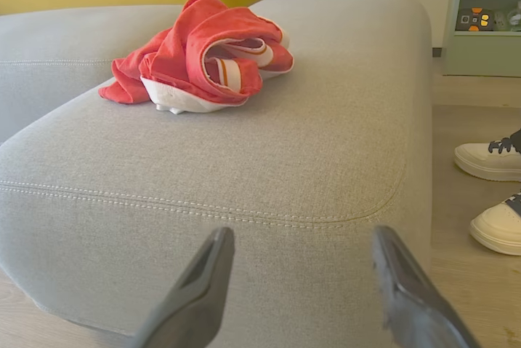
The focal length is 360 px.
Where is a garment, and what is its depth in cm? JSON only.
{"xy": [200, 68], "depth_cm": 36.5}
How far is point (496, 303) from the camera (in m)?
0.607
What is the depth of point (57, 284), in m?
0.430
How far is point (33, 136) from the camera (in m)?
0.426
